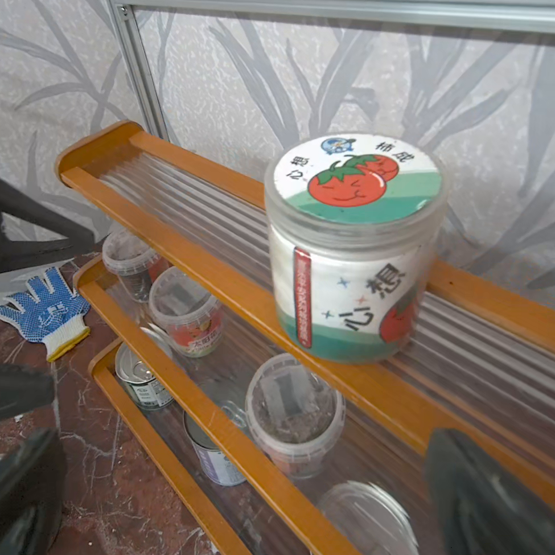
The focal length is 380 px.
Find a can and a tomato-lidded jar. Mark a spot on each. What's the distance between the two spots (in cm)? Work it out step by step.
Can: at (151, 396), depth ≈ 47.8 cm
Tomato-lidded jar: at (356, 192), depth ≈ 17.1 cm
Offset across the image ≈ 26.9 cm
Depth offset = 47.8 - 17.1 = 30.7 cm
Distance = √(offset across the image² + depth offset²) = √(26.9² + 30.7²) = 40.8 cm
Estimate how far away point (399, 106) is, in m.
0.464
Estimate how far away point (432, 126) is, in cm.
44.9
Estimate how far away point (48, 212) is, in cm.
23.8
